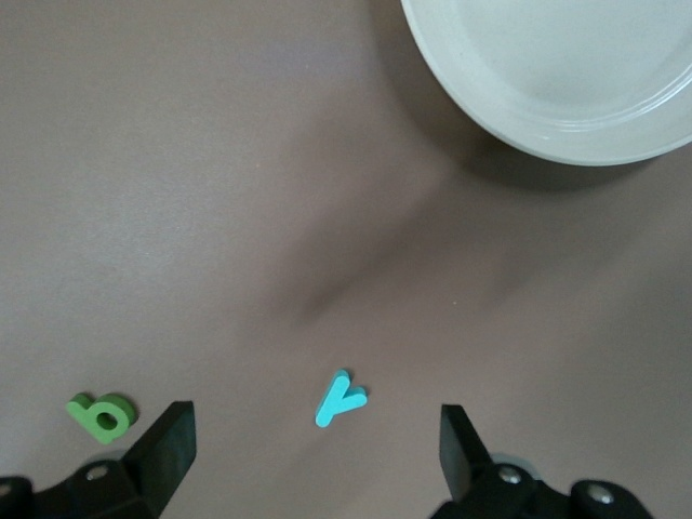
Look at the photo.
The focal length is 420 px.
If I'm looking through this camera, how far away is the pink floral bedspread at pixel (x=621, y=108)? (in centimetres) Not in this picture.
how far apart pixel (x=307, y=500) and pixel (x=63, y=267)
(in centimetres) 19.8
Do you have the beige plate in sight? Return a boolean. True
